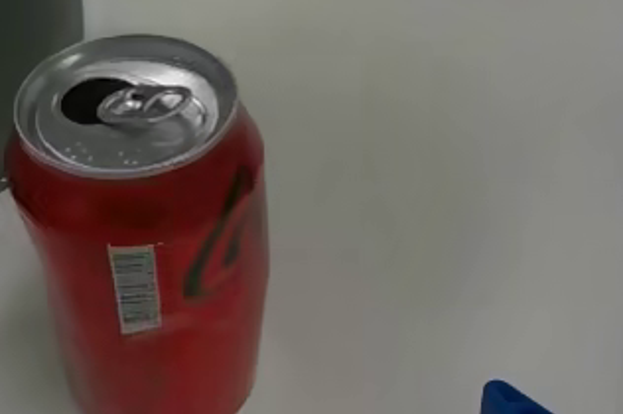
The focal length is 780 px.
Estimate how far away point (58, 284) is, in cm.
19.9
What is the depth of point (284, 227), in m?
0.324
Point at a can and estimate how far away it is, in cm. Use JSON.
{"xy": [138, 243], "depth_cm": 17.7}
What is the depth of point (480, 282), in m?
0.301
